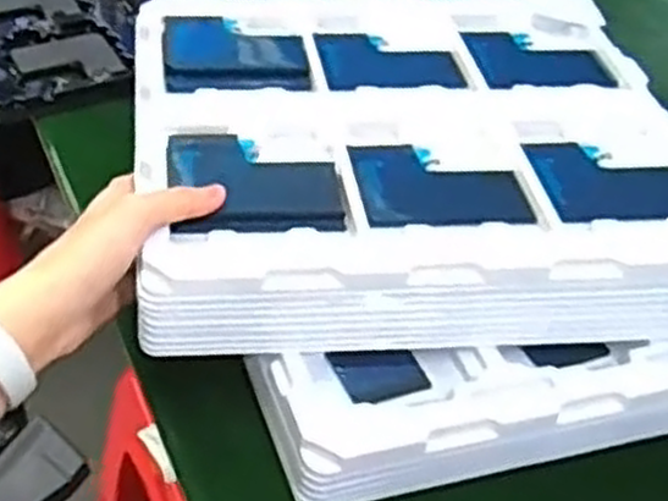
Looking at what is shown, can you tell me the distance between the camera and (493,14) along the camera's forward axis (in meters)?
0.675

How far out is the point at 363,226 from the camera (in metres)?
0.489

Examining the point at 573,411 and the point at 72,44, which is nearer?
the point at 573,411

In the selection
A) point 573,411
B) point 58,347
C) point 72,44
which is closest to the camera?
point 58,347

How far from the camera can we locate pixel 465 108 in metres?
0.581

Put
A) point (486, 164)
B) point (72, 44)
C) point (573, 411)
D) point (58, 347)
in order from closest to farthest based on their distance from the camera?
point (58, 347) → point (573, 411) → point (486, 164) → point (72, 44)

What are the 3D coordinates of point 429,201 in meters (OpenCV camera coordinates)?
(0.051, -0.027, 0.514)

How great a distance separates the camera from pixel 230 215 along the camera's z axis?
1.584 feet

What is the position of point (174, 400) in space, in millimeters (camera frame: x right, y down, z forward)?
(-84, 79, 491)

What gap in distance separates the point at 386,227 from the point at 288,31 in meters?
0.204

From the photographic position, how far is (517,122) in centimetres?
57.4

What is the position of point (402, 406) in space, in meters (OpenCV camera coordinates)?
(0.033, 0.076, 0.473)

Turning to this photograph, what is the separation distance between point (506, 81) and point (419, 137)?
9.5 centimetres

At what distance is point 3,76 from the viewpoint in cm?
69.4

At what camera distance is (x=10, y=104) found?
67.4 centimetres

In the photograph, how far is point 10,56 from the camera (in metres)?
0.716

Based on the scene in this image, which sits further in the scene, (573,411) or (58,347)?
(573,411)

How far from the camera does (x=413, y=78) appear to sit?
0.610 m

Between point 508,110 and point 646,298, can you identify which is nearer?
point 646,298

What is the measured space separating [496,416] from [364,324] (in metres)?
0.077

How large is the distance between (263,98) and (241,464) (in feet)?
0.724

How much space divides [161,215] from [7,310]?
0.088m

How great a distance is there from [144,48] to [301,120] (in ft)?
0.430
